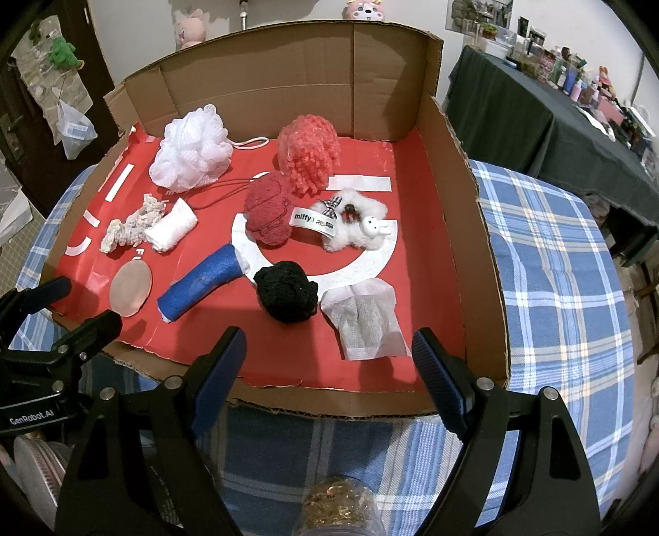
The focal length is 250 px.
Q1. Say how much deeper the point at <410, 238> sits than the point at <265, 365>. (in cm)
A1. 4.2

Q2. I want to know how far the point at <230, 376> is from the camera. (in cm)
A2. 8.8

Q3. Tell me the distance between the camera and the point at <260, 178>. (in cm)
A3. 19.7

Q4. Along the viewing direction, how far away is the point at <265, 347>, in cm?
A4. 15.5

